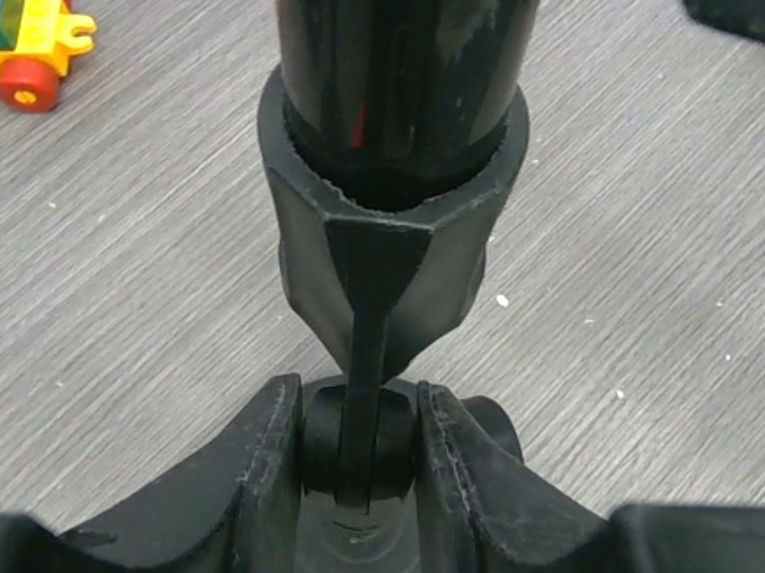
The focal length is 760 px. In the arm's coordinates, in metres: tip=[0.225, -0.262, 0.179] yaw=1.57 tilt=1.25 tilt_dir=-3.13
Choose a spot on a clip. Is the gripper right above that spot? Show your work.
Clip: pixel (396, 231)
Where the gripper would land: (351, 396)
Offset right in the image ≈ 0.008 m
Offset up in the image ≈ 0.009 m
Image right, in the arm's axes = (cos(yaw), sin(yaw)) = (cos(1.57), sin(1.57)) = (0.001, 1.000)
Image up, in the arm's axes = (-sin(yaw), cos(yaw)) = (-1.000, 0.001)
Move = offset right · image right + offset up · image up = 0.008 · (0.001, 1.000) + 0.009 · (-1.000, 0.001) = (-0.009, 0.008) m
Goal = tip + move = (0.225, -0.262) + (-0.009, 0.008) = (0.216, -0.254) m
Length of the move = √((-0.009)² + 0.008²) = 0.012 m
Lined up (within 0.02 m)? 0.012 < 0.02, so yes
